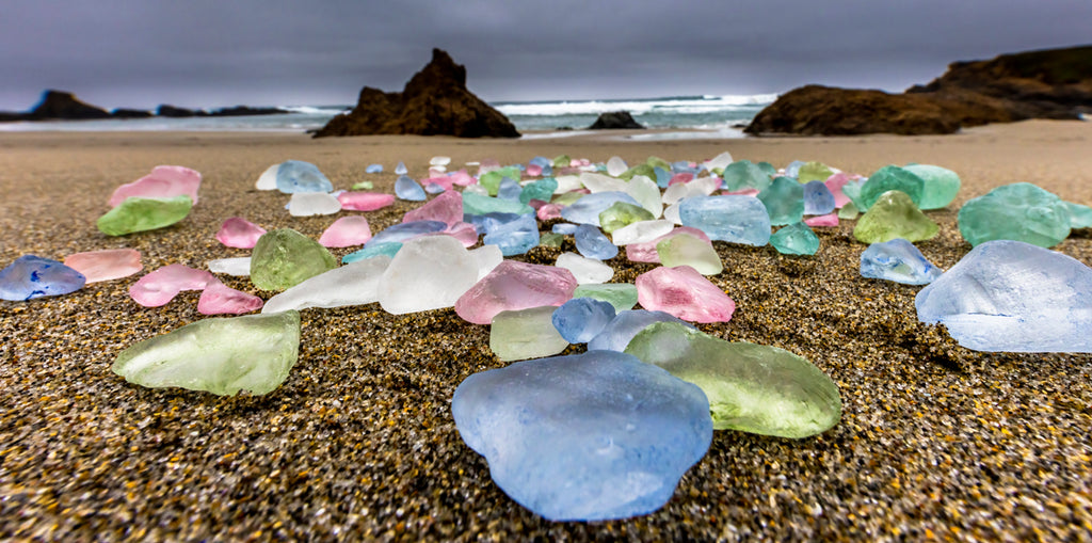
the blue stone on sand at (584, 434) actual length: 0.03 metres
the pale green glass shard at (743, 381) compared to the pink sea glass at (515, 290), nearer: The pale green glass shard
